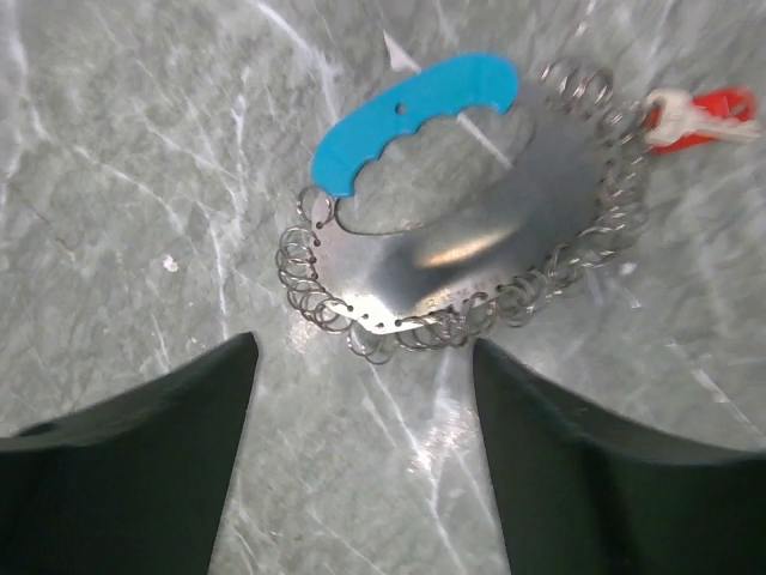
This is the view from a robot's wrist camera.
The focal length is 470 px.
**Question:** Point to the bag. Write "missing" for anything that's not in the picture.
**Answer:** missing

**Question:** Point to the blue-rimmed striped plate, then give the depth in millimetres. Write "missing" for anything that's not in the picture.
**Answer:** missing

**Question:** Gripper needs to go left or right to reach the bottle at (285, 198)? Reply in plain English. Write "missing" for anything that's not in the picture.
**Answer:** missing

**Question:** At which pixel can you see the red key, and how far away, in millimetres? Write "missing" for anything that's not in the picture.
**Answer:** (718, 106), 223 millimetres

